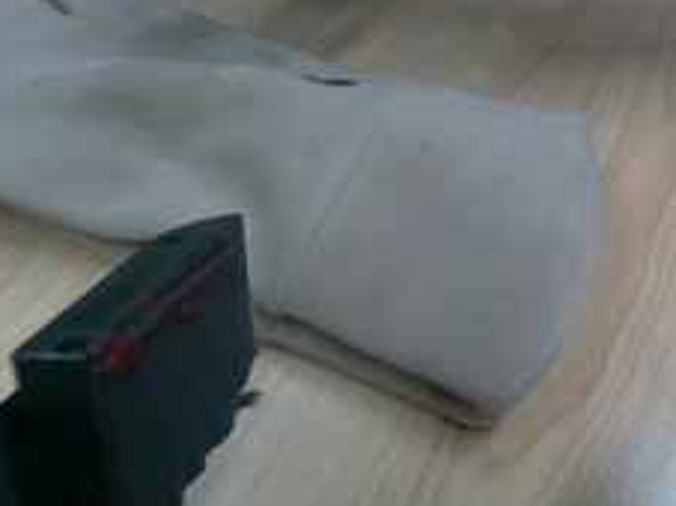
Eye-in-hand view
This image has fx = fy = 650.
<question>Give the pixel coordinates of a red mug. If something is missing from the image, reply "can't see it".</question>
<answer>can't see it</answer>
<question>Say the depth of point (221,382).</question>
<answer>0.090 m or so.</answer>
